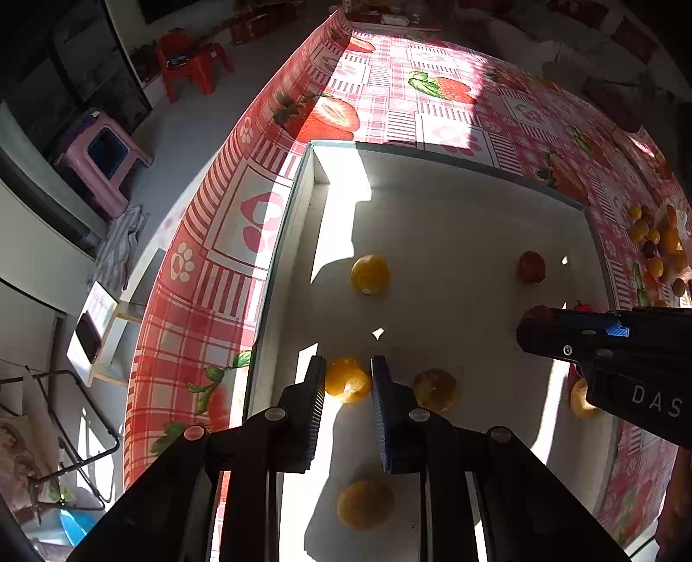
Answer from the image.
Question: Give me the width of the yellow tomato, please.
[A] 19 mm [B] 61 mm [C] 34 mm
Answer: [A]

Question: Compare the depth of the yellow tomato and the white tray. Which is farther?
[A] the yellow tomato [B] the white tray
Answer: [B]

Question: How far from the yellow tomato at pixel (x=346, y=379) is the white tray at pixel (x=454, y=208)?
[A] 195 mm [B] 130 mm [C] 87 mm
Answer: [B]

